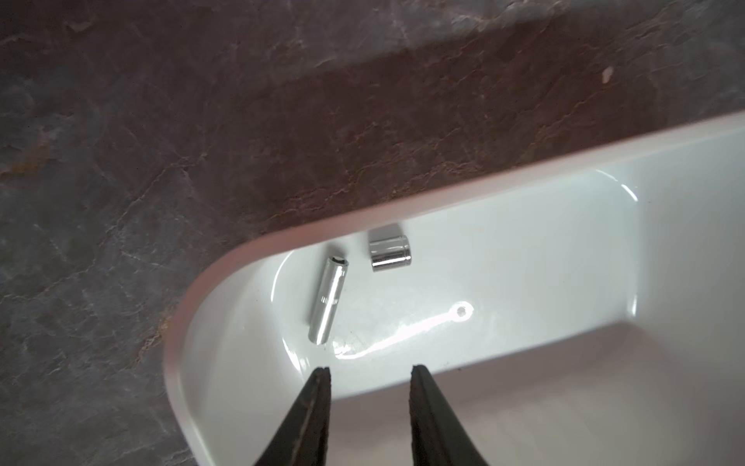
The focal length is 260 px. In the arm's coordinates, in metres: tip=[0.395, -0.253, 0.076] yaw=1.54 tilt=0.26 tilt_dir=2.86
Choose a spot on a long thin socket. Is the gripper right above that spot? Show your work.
Long thin socket: at (326, 300)
Going straight down, the gripper lands at: (363, 300)
Gap right in the picture ≈ -0.020 m
Gap up in the picture ≈ 0.003 m
Picture right, in the arm's axes = (cos(yaw), sin(yaw)) = (cos(1.54), sin(1.54)) = (0.031, 1.000)
Picture up, in the arm's axes = (-sin(yaw), cos(yaw)) = (-1.000, 0.031)
Move = gap right × picture right + gap up × picture up = -0.020 × (0.031, 1.000) + 0.003 × (-1.000, 0.031) = (-0.004, -0.020) m
New position = tip + move = (0.395, -0.253) + (-0.004, -0.020) = (0.391, -0.273) m
Distance to move = √((-0.004)² + (-0.020)²) = 0.02040 m
Lined up (within 0.02 m)? 0.02040 ≥ 0.02, so no
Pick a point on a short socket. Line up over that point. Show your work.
Short socket: at (389, 253)
Going straight down, the gripper lands at: (363, 300)
Gap right in the picture ≈ 0.014 m
Gap up in the picture ≈ 0.027 m
Picture right, in the arm's axes = (cos(yaw), sin(yaw)) = (cos(1.54), sin(1.54)) = (0.031, 1.000)
Picture up, in the arm's axes = (-sin(yaw), cos(yaw)) = (-1.000, 0.031)
Move = gap right × picture right + gap up × picture up = 0.014 × (0.031, 1.000) + 0.027 × (-1.000, 0.031) = (-0.027, 0.015) m
New position = tip + move = (0.395, -0.253) + (-0.027, 0.015) = (0.368, -0.238) m
Distance to move = √((-0.027)² + 0.015²) = 0.031 m
Lined up before moving (within 0.02 m)? 0.031 ≥ 0.02, so no
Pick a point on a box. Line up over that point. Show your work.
Box: at (225, 266)
Going straight down, the gripper lands at: (363, 300)
Gap right in the picture ≈ -0.044 m
Gap up in the picture ≈ 0.043 m
Picture right, in the arm's axes = (cos(yaw), sin(yaw)) = (cos(1.54), sin(1.54)) = (0.031, 1.000)
Picture up, in the arm's axes = (-sin(yaw), cos(yaw)) = (-1.000, 0.031)
Move = gap right × picture right + gap up × picture up = -0.044 × (0.031, 1.000) + 0.043 × (-1.000, 0.031) = (-0.044, -0.043) m
New position = tip + move = (0.395, -0.253) + (-0.044, -0.043) = (0.351, -0.296) m
Distance to move = √((-0.044)² + (-0.043)²) = 0.062 m
Lined up before moving (within 0.02 m)? 0.062 ≥ 0.02, so no
